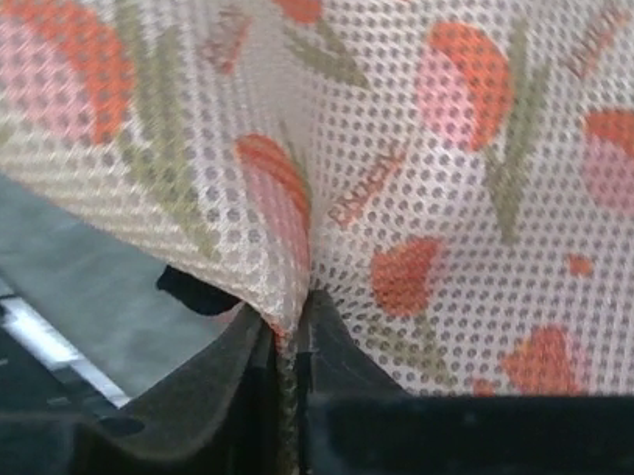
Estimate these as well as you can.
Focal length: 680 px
1. Measure the spot at pixel (31,312) to the spot at pixel (114,56), straight line. (in mm) Leave out the unit.
166
2. distance from camera to the spot at pixel (535,312)? (in mm) Leave out the unit.
162
3. More than 100 millimetres between the camera and the spot at pixel (376,176)?
yes
4. Give me the range from the camera to the spot at pixel (114,56). (in mm) Leave out the unit.
129
5. What is the distance between the spot at pixel (189,22) and the spot at pixel (371,41), measured point to point? (in mm) Leave out the unit.
48
